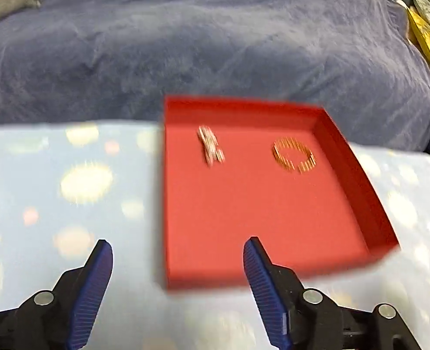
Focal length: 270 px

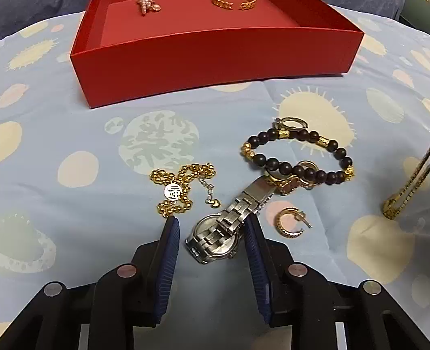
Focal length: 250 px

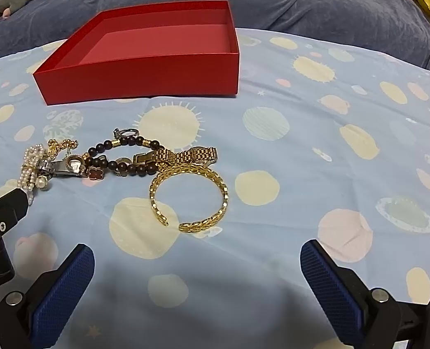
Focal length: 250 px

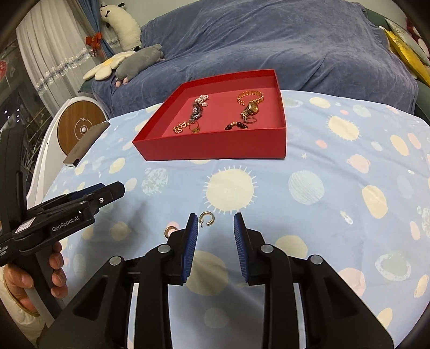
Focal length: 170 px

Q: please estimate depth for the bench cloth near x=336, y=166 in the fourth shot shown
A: 17.7 centimeters
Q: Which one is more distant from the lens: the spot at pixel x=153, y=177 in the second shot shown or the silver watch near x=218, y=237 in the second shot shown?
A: the spot at pixel x=153, y=177 in the second shot shown
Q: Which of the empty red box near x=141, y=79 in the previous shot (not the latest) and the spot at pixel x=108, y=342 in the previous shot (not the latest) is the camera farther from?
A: the empty red box near x=141, y=79 in the previous shot (not the latest)
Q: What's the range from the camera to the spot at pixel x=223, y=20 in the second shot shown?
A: 25.3 centimeters
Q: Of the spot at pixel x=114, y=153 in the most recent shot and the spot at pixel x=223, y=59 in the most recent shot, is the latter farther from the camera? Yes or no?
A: yes
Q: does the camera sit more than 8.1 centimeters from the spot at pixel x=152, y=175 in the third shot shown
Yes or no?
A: yes
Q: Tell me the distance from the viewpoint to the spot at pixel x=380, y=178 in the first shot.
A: 38.4 centimeters
